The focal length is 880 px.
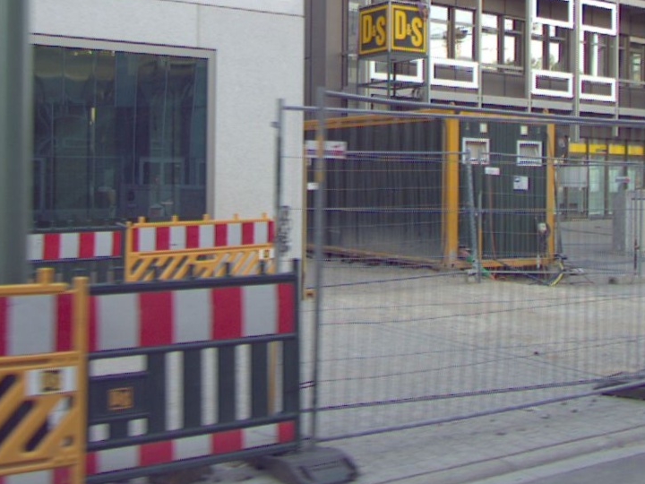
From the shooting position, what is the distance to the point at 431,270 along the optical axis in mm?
14731

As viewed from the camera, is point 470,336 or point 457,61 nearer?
point 470,336

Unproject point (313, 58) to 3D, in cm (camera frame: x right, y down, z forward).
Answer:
(-30, -538, 2689)

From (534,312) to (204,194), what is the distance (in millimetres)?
4138

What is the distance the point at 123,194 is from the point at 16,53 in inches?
212

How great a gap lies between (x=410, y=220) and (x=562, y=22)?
21.2 metres

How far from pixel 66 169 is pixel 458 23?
86.5 ft

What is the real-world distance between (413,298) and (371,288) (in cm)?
116

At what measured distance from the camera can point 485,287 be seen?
42.4 feet

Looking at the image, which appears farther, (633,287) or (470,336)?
(633,287)

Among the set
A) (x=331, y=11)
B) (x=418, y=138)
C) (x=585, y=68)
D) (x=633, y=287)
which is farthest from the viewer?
(x=585, y=68)

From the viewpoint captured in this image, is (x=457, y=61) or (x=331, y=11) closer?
(x=331, y=11)

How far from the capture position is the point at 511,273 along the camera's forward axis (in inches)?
645

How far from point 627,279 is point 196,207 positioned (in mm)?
8390

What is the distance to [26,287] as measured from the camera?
3.71 meters

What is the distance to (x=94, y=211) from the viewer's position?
910 cm

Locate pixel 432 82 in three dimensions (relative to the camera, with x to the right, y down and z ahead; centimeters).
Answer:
(359, -515, 2981)

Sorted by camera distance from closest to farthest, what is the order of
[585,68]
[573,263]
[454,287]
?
[454,287] < [573,263] < [585,68]

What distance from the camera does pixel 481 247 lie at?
15.8m

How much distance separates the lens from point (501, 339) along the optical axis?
9.20m

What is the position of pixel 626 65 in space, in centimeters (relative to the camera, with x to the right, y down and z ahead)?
(1279, -730, 3925)

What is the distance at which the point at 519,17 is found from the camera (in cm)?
3097

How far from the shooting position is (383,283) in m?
13.2
